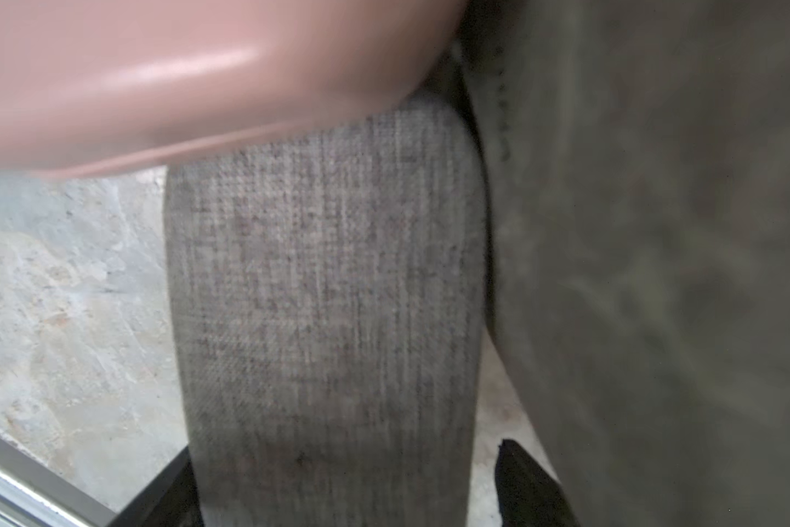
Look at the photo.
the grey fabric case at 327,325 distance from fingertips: 48 millimetres
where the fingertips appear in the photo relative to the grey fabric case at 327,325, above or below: below
